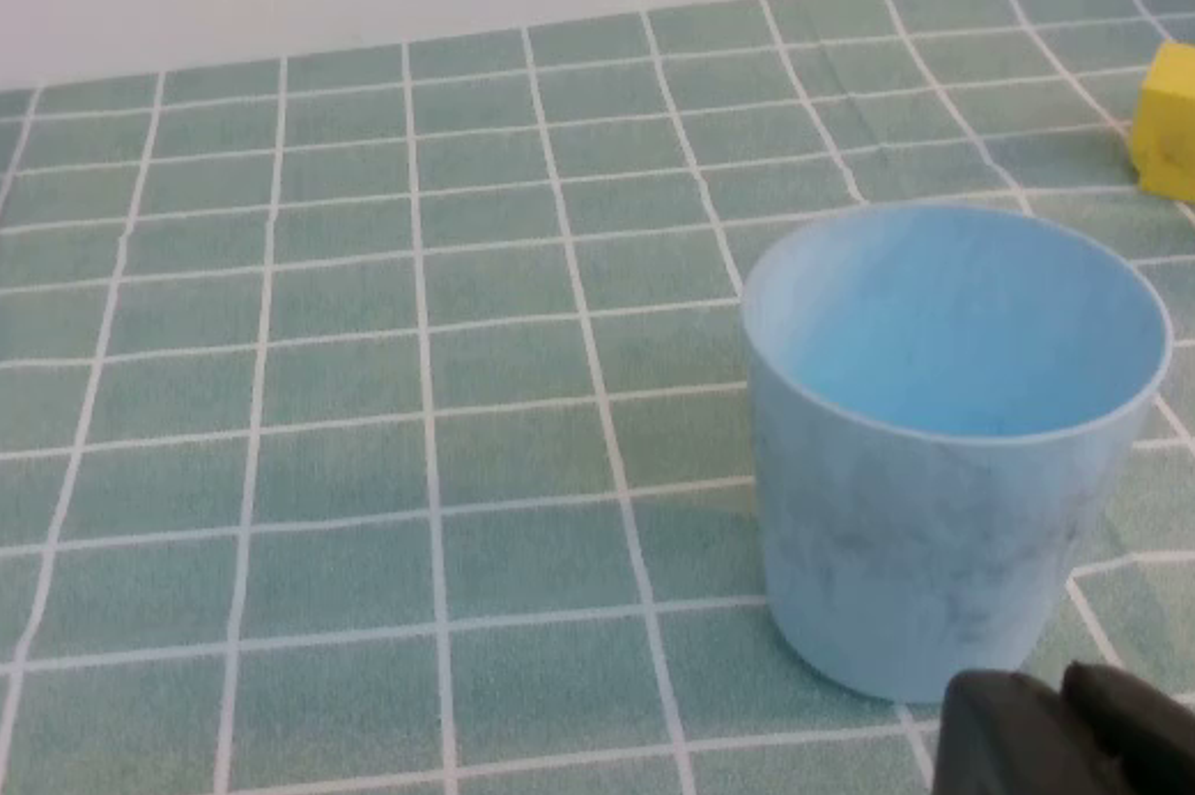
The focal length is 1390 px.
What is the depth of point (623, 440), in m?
0.392
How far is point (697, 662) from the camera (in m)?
0.326
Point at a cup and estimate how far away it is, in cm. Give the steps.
Pixel: (950, 444)
Opposite edges: (757, 467), (1137, 435)
Apparent size = sqrt((1137 - 757)^2 + (467 - 435)^2) = 381 px
Actual size ≈ 7.1 cm
Depth = focal length * actual size / apparent size = 1390 * 7.1 / 381 = 25.9 cm
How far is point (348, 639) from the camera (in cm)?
33.9
